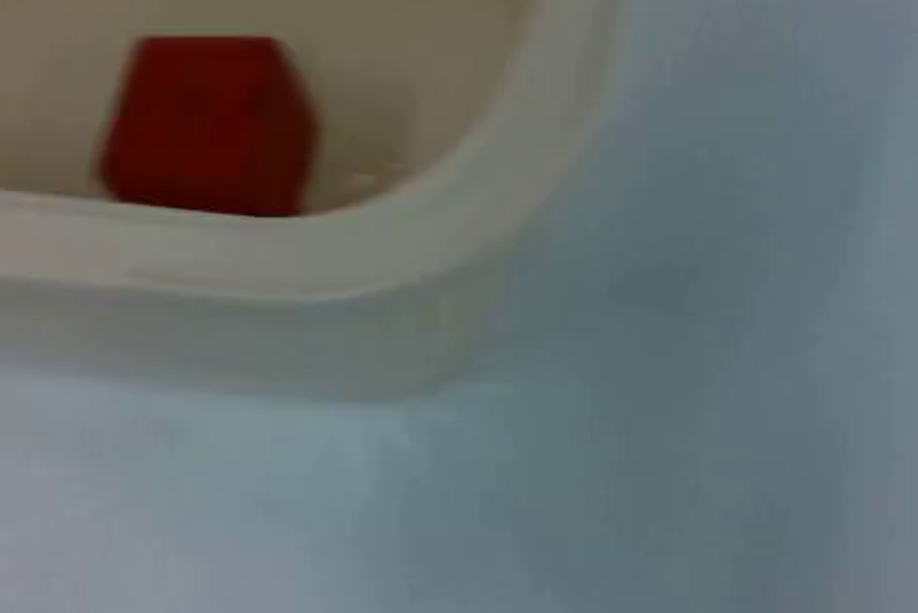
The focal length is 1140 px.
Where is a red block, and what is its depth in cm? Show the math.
Location: (212, 124)
Edges: (115, 111), (317, 133)
Apparent size = sqrt((317 - 115)^2 + (133 - 111)^2) = 203 px
Physical size: about 7.3 cm
Depth = focal length * physical size / apparent size = 1140 * 7.3 / 203 = 41.0 cm
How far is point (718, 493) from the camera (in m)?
0.390
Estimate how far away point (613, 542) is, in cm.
38.6
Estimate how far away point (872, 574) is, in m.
0.382
